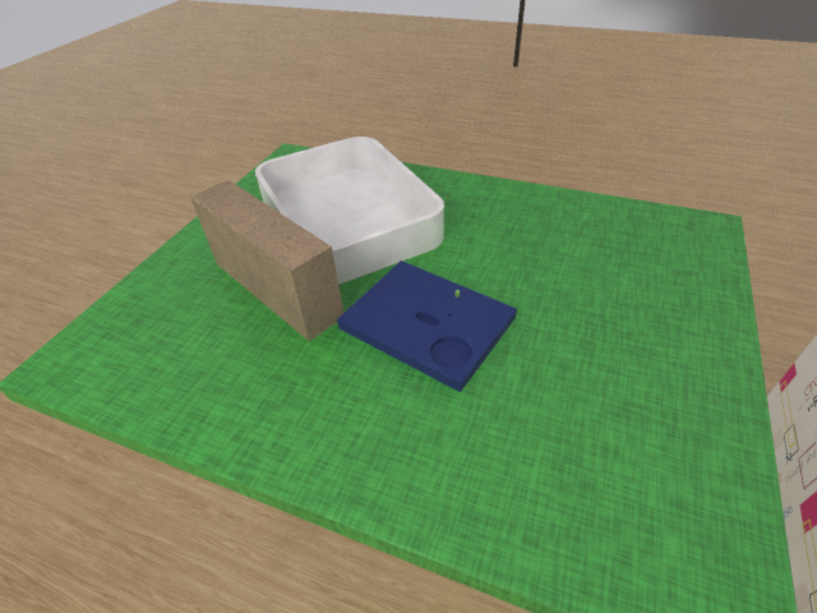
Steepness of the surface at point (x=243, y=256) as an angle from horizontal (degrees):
90°
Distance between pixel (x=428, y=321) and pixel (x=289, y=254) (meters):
0.16m
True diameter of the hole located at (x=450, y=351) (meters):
0.04m
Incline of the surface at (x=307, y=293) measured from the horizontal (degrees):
90°
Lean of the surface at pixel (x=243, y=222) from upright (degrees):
90°
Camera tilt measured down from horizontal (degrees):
44°
